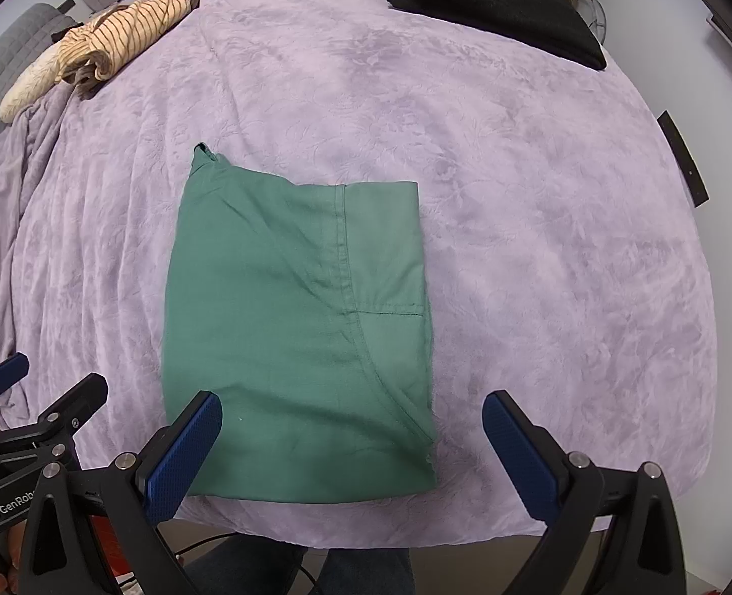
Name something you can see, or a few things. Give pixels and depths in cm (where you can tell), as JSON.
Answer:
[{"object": "purple blanket", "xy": [535, 243], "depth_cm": 29.0}, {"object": "folded black garment", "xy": [495, 10]}]

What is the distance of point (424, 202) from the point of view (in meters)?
0.310

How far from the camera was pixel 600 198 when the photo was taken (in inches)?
11.50

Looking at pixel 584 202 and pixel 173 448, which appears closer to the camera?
pixel 173 448

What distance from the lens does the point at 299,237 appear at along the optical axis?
26.6 centimetres

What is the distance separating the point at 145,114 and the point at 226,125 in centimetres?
21.7

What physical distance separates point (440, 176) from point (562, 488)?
31.8cm

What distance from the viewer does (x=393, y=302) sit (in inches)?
9.72

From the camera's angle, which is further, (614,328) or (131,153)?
(131,153)

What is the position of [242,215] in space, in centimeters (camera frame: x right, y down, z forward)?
(-11.3, -7.6, 26.3)

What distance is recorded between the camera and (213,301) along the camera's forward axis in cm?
24.5

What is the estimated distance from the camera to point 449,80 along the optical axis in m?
0.340

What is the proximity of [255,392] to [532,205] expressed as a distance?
33.4 cm

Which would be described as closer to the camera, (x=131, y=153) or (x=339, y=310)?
(x=339, y=310)

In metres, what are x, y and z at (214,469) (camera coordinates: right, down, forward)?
(-0.129, 0.147, 0.214)

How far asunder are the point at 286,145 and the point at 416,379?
30.0 centimetres

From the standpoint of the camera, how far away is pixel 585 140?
30.8 centimetres

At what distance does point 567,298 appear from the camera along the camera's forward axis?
27.2 cm
